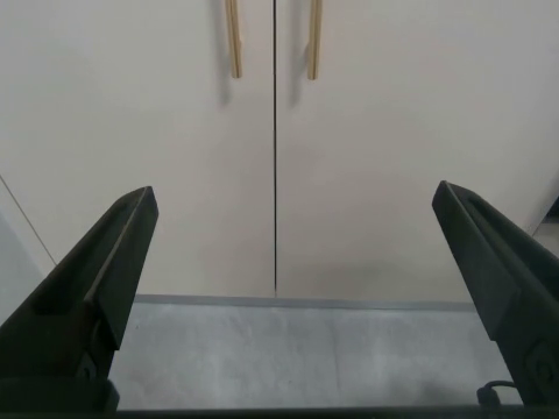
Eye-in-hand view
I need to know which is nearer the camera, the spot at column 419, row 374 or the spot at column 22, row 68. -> the spot at column 22, row 68
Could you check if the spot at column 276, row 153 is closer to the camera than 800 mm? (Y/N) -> Y
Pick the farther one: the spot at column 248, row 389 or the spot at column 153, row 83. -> the spot at column 248, row 389
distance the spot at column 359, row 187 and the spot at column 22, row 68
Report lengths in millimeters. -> 415 mm
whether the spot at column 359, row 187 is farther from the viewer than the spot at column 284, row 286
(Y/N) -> N
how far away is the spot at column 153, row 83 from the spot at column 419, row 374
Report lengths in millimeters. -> 682 mm
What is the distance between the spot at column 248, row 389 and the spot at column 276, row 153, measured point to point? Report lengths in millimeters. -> 468 mm
